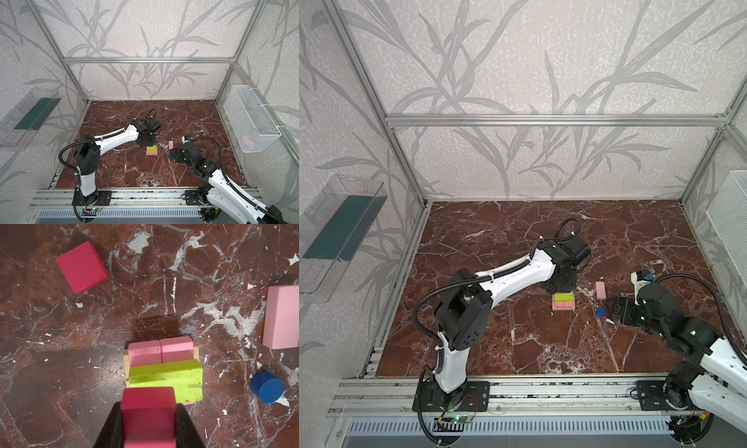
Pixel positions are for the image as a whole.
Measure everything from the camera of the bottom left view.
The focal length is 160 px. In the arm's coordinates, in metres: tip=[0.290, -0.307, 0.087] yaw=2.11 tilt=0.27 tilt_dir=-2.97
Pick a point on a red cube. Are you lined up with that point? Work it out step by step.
Red cube: at (149, 417)
Going straight down, the gripper lands at: (152, 415)
Error right in the picture ≈ -0.002 m
Error up in the picture ≈ 0.006 m
Picture right, in the arm's axes = (cos(yaw), sin(yaw)) = (cos(2.11), sin(2.11)) = (-0.513, 0.858)
Picture up, in the arm's axes = (-sin(yaw), cos(yaw)) = (-0.858, -0.513)
Move = error right × picture right + error up × picture up = -0.002 × (-0.513, 0.858) + 0.006 × (-0.858, -0.513) = (-0.004, -0.005) m
New position = tip + move = (0.290, -0.307) + (-0.004, -0.005) = (0.286, -0.312) m
Length of the move = √((-0.004)² + (-0.005)²) = 0.006 m
Lined up (within 0.02 m)? 0.006 < 0.02, so yes
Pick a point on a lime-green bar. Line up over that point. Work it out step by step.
Lime-green bar: at (165, 380)
Going straight down, the gripper lands at: (152, 415)
Error right in the picture ≈ 0.014 m
Error up in the picture ≈ 0.000 m
Picture right, in the arm's axes = (cos(yaw), sin(yaw)) = (cos(2.11), sin(2.11)) = (-0.513, 0.858)
Picture up, in the arm's axes = (-sin(yaw), cos(yaw)) = (-0.858, -0.513)
Move = error right × picture right + error up × picture up = 0.014 × (-0.513, 0.858) + 0.000 × (-0.858, -0.513) = (-0.007, 0.012) m
New position = tip + move = (0.290, -0.307) + (-0.007, 0.012) = (0.283, -0.295) m
Length of the move = √((-0.007)² + 0.012²) = 0.014 m
Lined up to begin with (within 0.02 m)? 0.014 < 0.02, so yes
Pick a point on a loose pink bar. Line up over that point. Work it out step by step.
Loose pink bar: at (284, 316)
Going straight down, the gripper lands at: (152, 415)
Error right in the picture ≈ 0.138 m
Error up in the picture ≈ 0.042 m
Picture right, in the arm's axes = (cos(yaw), sin(yaw)) = (cos(2.11), sin(2.11)) = (-0.513, 0.858)
Picture up, in the arm's axes = (-sin(yaw), cos(yaw)) = (-0.858, -0.513)
Move = error right × picture right + error up × picture up = 0.138 × (-0.513, 0.858) + 0.042 × (-0.858, -0.513) = (-0.107, 0.097) m
New position = tip + move = (0.290, -0.307) + (-0.107, 0.097) = (0.183, -0.210) m
Length of the move = √((-0.107)² + 0.097²) = 0.144 m
Lined up to begin with (within 0.02 m)? 0.144 ≥ 0.02, so no
